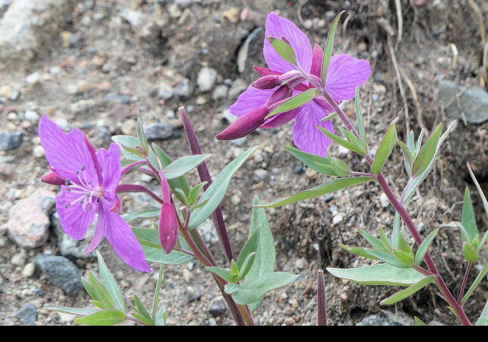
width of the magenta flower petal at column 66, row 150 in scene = 1.2 centimeters
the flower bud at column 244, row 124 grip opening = 0.5 centimeters
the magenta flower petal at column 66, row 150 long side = 2.1 centimeters
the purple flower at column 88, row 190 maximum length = 4.8 centimeters
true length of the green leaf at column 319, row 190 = 3.3 centimeters
